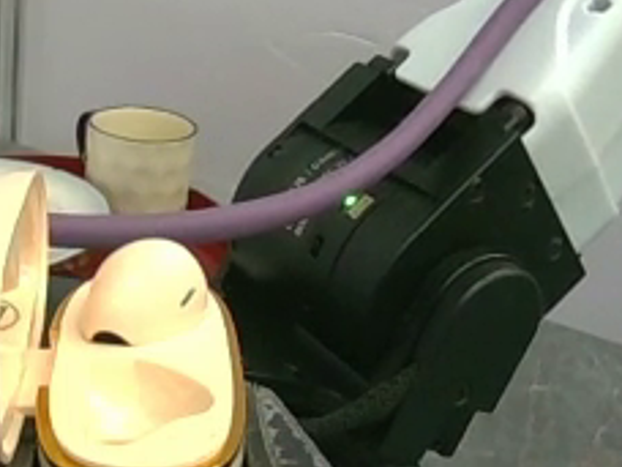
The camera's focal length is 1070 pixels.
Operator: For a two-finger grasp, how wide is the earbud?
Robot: Approx. 0.6 in.
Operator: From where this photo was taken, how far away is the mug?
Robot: Approx. 32.7 in.
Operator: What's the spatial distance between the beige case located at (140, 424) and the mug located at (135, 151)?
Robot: Approx. 28.6 in.
